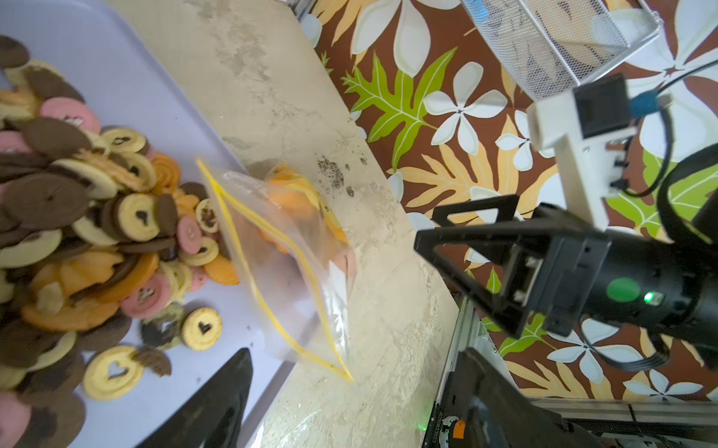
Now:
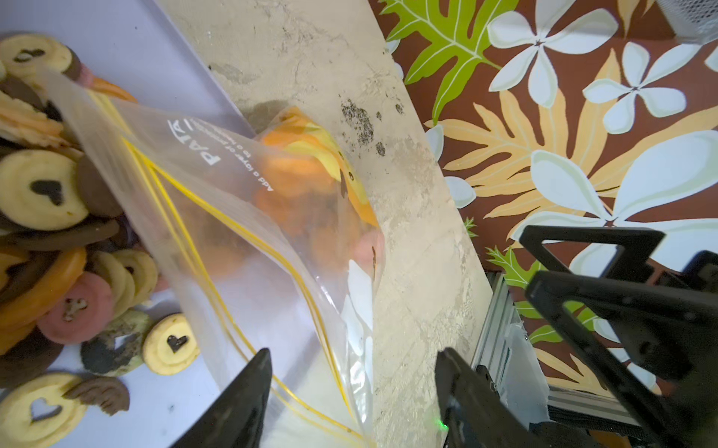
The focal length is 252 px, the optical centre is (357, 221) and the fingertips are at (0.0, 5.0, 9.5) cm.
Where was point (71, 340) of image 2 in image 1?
[144, 314]
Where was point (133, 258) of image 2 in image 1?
[177, 267]
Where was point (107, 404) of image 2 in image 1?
[158, 368]
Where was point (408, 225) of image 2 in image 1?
[377, 250]
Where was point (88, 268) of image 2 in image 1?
[157, 267]
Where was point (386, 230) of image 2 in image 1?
[358, 253]
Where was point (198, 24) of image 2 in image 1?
[214, 112]
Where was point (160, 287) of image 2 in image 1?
[192, 289]
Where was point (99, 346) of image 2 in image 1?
[152, 328]
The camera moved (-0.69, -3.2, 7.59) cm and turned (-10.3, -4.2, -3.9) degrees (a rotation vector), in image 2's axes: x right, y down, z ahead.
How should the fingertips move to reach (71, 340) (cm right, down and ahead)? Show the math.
In image 1: (144, 314)
Lens distortion: small
With the camera's turn undone = (144, 314) rotated by (10.3, 4.2, 3.9) degrees = (178, 249)
Disparity in x = 178 - 71 = 107 px
Pixels from centre = 178 - 357 = -179 px
Depth = (focal length * move right - pixels from centre * move ahead) / disparity = (252 * (-0.69) - (-179) * 7.59) / 107 = (-173.88 - (-1358.61)) / 107 = 1184.73 / 107 = 11.1 cm
Right of the camera ≈ -12.7 cm
Down from the camera ≈ 4.9 cm
From the fingertips = (right, down, depth) - fingertips = (-12.7, 4.9, 11.1) - (0.0, 5.0, 9.5) = (-12.7, -0.1, 1.6) cm
Would closing now pinch that exact spot? no
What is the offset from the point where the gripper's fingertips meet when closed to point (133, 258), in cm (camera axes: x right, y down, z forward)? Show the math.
In image 1: (177, 267)
Lens distortion: small
With the camera's turn undone = (177, 267) rotated by (10.3, 4.2, 3.9) degrees = (204, 209)
Disparity in x = 204 - 133 = 71 px
Pixels from centre = 204 - 357 = -153 px
Depth = (focal length * move right - pixels from centre * move ahead) / disparity = (252 * (-0.69) - (-153) * 7.59) / 71 = (-173.88 - (-1161.27)) / 71 = 987.39 / 71 = 13.9 cm
Right of the camera = (x - centre x) * depth / focal length = (133 - 357) * 13.9 / 252 = -12.4 cm
Down from the camera = (y - centre y) * depth / focal length = (258 - 221) * 13.9 / 252 = 2.0 cm
From the fingertips = (right, down, depth) - fingertips = (-12.4, 2.0, 13.9) - (0.0, 5.0, 9.5) = (-12.4, -3.0, 4.4) cm
Would closing now pinch that exact spot? no
